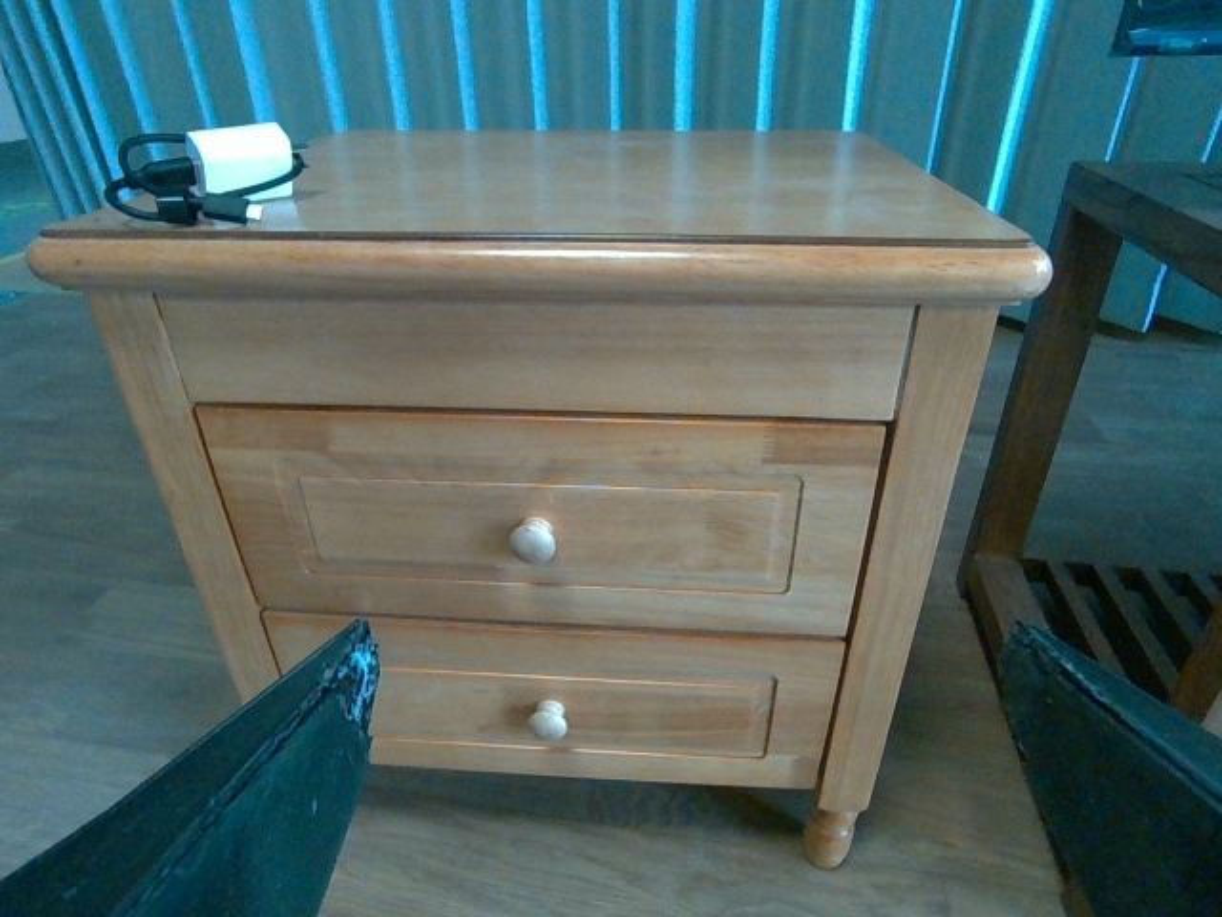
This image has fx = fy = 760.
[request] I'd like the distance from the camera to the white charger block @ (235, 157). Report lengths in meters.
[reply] Close to 0.378 m.
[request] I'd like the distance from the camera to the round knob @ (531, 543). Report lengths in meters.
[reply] Close to 0.425 m.
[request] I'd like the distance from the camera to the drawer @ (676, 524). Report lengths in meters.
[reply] Close to 0.427 m.
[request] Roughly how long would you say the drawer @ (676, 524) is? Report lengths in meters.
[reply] I'd guess 0.369 m.
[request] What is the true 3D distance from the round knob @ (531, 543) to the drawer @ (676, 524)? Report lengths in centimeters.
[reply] It comes to 8.2 cm.
